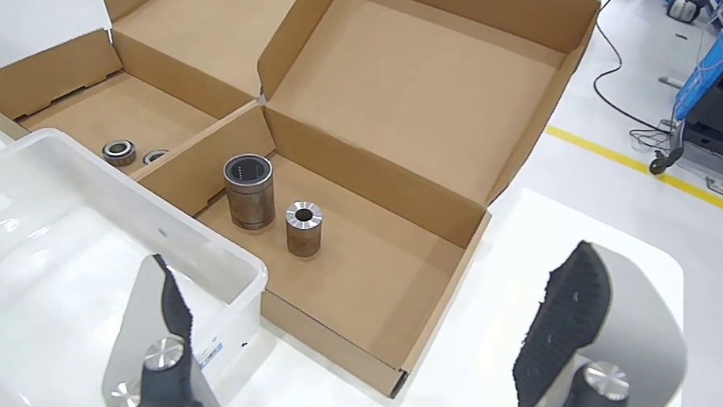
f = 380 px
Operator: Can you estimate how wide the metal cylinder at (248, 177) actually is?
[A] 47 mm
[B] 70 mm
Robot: [A]
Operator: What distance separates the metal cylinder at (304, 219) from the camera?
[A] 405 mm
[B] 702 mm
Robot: [A]
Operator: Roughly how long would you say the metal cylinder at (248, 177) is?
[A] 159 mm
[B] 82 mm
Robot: [B]
